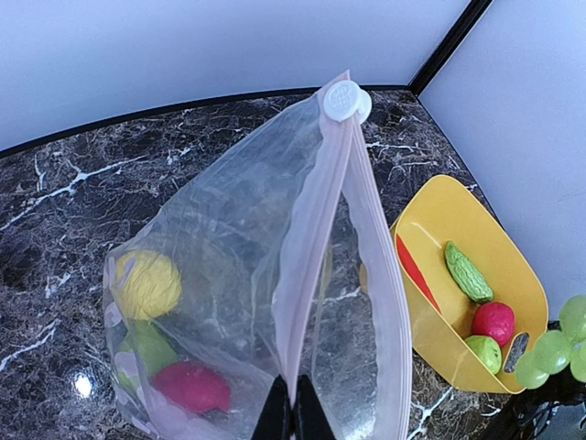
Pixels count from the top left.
Estimate the distance between the camera and point x=557, y=173.
19.7 inches
Estimate the distance between the camera and point x=374, y=64.
24.9 inches
Estimate the distance between the camera and point x=477, y=401.
15.5 inches
Estimate the distance between the camera and point x=237, y=86.
21.1 inches
Estimate the distance between the camera and point x=205, y=113.
19.4 inches
Estimate the distance between the camera and point x=492, y=39.
21.1 inches
Can you tell how far point x=167, y=40 is from the camera?
15.2 inches
What is the distance between point x=477, y=401 and point x=167, y=40, measured point to point?
29.4 inches
